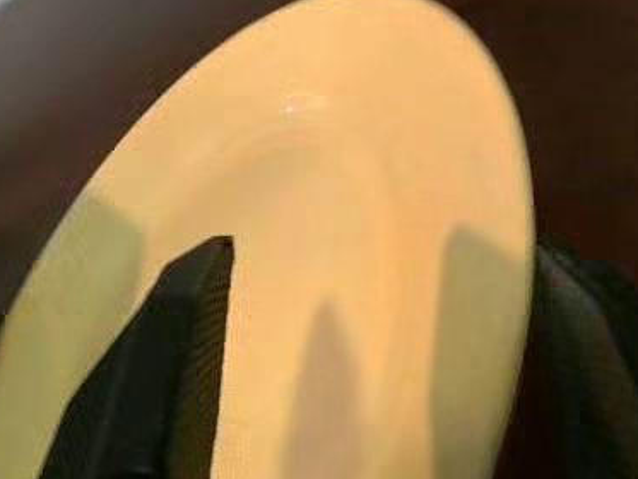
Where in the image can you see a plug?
I can't tell, because I don't see any plug.
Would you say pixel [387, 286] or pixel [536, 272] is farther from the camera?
Pixel [387, 286] lies farther out.
